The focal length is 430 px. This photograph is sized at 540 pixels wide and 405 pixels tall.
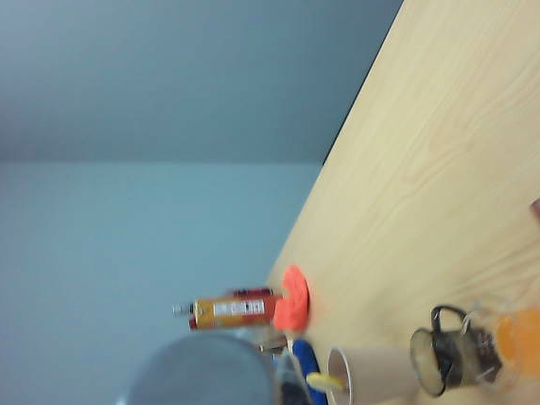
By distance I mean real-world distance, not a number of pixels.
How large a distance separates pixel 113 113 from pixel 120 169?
1.414 ft

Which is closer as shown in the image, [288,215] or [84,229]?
[84,229]

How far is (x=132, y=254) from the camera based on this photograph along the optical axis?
7.373 feet

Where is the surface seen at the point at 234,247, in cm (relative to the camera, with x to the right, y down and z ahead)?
(-19.9, 24.9, 239.4)

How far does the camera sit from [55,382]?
6.133 feet

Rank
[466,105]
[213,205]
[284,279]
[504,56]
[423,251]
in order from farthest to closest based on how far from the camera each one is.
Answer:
[213,205] → [284,279] → [423,251] → [466,105] → [504,56]

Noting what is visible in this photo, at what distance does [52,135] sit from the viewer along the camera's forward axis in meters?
2.241

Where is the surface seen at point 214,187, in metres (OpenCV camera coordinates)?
(-0.334, -0.088, 2.584)

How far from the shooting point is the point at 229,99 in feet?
7.251

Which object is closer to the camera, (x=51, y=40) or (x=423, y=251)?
(x=423, y=251)

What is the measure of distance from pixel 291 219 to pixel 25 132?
58.33 inches

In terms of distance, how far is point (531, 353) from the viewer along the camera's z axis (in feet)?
0.988

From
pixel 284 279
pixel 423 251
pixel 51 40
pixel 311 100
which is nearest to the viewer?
pixel 423 251

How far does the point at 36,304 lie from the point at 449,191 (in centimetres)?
207.2

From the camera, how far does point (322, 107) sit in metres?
2.390

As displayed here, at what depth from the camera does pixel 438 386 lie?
1.295ft

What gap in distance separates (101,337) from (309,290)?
56.55 inches

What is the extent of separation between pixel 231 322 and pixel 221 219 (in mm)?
1396

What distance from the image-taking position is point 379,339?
614 mm

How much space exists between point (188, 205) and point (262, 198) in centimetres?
44.6

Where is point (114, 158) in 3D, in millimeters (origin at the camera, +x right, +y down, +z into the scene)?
(-875, -249, 2462)

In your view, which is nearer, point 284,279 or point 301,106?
point 284,279

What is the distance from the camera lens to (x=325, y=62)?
210.8 cm
